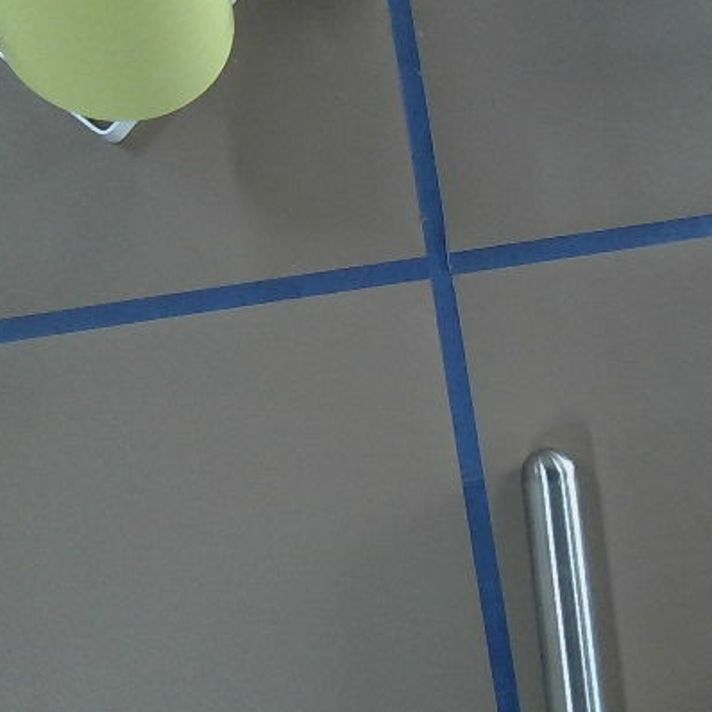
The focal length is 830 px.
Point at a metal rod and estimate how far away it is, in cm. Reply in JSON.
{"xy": [567, 634], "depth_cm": 34.5}
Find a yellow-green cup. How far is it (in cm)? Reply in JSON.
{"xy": [110, 8], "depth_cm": 23.0}
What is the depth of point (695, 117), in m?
0.363
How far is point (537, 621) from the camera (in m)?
0.352
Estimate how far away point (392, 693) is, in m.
0.350
